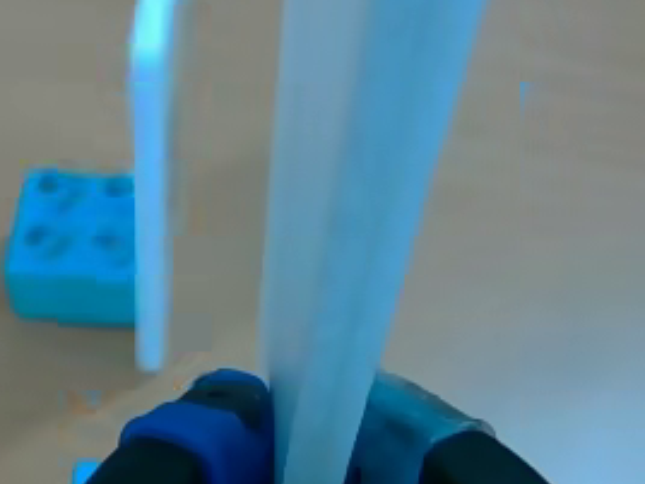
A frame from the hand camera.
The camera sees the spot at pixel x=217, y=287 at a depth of 0.23 metres.
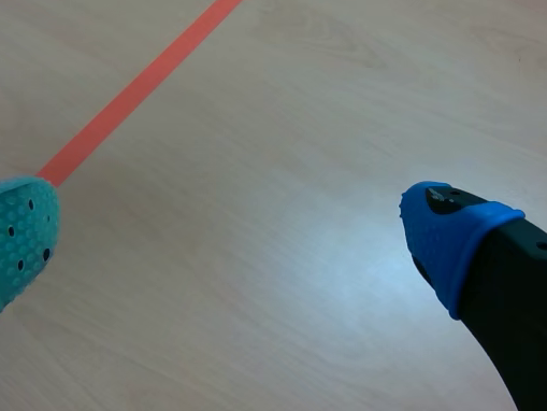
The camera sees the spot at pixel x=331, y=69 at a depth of 0.38 metres.
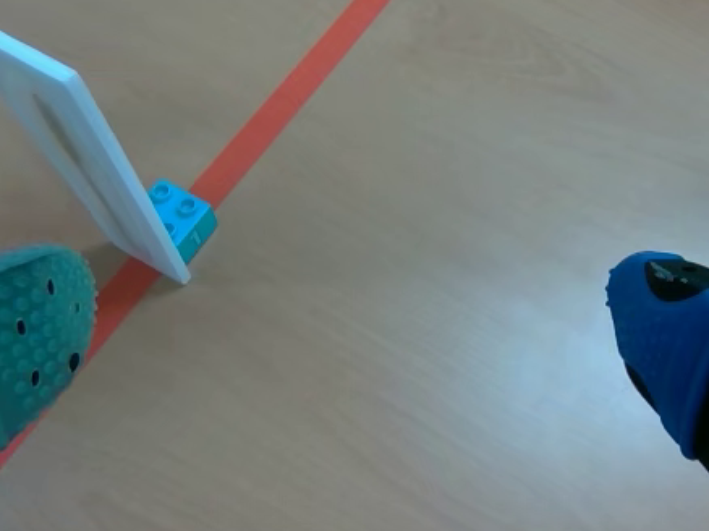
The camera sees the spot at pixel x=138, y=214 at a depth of 0.27 metres.
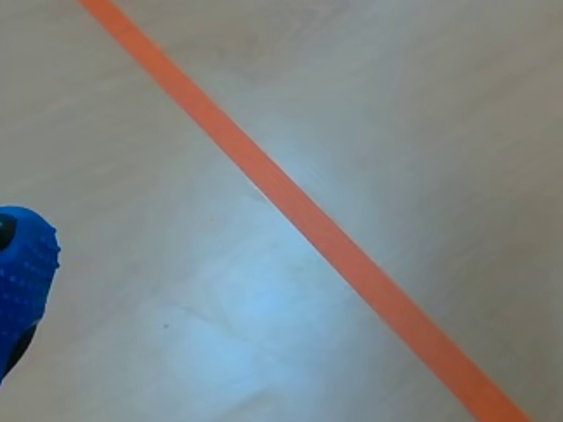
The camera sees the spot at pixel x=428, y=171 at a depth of 0.39 metres.
